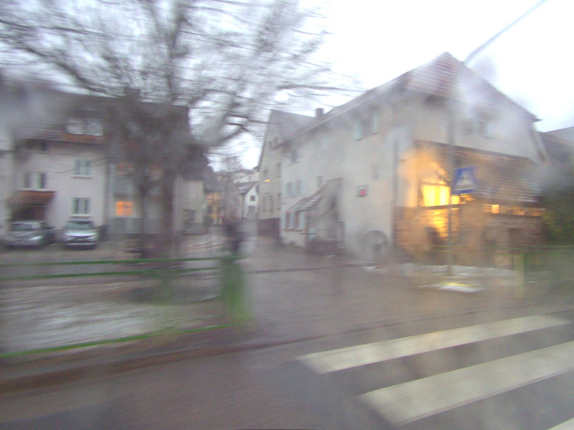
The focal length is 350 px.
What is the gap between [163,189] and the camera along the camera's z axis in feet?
22.1

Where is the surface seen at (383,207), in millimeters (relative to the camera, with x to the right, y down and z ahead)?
(4501, -326, 16688)

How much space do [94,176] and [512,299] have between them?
25.9 m

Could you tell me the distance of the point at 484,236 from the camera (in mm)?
14412

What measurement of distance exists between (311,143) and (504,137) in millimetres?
10790

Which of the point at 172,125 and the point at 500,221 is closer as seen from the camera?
the point at 172,125

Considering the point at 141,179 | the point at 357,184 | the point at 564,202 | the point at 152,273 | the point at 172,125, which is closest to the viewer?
the point at 152,273

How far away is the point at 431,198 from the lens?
55.6 ft

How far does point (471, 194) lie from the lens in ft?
32.7

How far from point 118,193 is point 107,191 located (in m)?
0.73

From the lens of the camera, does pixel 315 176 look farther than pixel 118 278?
Yes

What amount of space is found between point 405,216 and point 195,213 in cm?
2524

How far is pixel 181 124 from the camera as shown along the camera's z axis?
6.43m

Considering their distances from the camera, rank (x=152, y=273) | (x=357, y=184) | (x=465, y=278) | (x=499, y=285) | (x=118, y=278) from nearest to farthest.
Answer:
(x=152, y=273), (x=499, y=285), (x=118, y=278), (x=465, y=278), (x=357, y=184)

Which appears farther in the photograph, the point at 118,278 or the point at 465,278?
the point at 465,278

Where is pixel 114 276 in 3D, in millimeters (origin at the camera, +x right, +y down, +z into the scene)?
(-4273, 1454, 8607)

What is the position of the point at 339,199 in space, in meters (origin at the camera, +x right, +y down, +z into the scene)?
(2.95, -0.85, 20.11)

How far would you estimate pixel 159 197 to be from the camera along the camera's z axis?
671 cm

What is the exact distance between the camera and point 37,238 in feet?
63.2

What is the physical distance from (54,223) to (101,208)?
3091mm

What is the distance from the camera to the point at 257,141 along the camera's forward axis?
32.6 feet

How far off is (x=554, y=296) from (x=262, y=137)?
24.7 feet

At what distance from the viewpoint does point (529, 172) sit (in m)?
18.1
